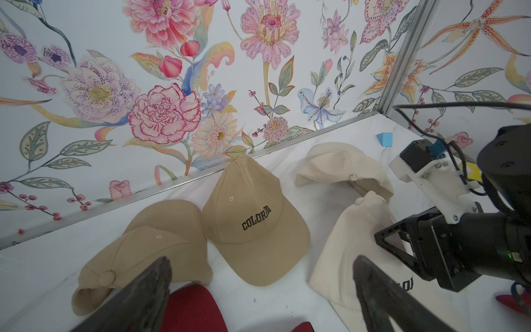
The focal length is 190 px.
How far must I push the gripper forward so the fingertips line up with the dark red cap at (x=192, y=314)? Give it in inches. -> 3.4in
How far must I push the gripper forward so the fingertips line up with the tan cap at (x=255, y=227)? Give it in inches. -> 7.7in
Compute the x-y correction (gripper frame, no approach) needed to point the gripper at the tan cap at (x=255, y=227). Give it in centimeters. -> left 1.4cm, down 17.1cm
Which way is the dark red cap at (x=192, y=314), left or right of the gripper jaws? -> left
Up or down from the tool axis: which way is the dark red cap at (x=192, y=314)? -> down
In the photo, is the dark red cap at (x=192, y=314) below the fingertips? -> yes
